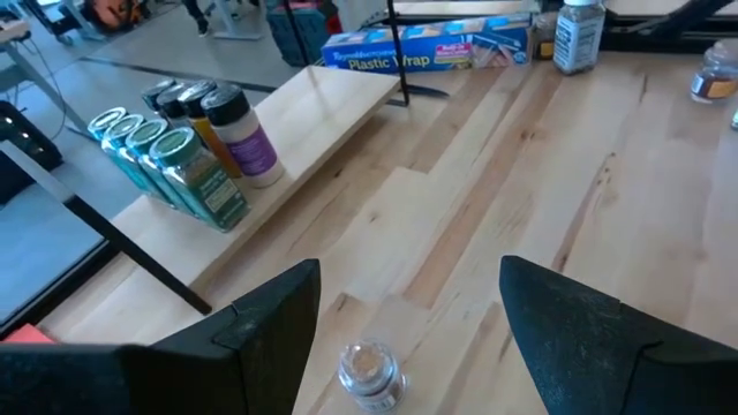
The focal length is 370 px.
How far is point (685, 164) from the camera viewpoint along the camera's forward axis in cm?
37.5

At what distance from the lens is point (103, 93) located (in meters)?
3.25

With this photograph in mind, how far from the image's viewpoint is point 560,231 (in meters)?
0.36

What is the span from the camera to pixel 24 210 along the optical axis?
91.88 inches

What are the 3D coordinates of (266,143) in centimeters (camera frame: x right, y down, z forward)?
(-11.7, -7.5, 41.7)

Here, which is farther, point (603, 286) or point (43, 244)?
point (43, 244)

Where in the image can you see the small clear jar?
(369, 371)

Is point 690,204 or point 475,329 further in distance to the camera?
point 690,204

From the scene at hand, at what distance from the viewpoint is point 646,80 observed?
47.9cm

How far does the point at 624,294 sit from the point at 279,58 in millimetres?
3031

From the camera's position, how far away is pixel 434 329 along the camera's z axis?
323 mm

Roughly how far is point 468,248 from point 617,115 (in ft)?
0.86

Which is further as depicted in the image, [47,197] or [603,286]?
[47,197]

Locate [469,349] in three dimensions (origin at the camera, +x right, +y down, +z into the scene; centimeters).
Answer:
(8.0, 11.4, 30.4)

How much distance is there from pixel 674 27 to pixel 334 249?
0.53m

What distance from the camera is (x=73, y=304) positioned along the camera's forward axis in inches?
17.63

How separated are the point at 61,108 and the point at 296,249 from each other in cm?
346.6

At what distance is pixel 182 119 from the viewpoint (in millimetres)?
430
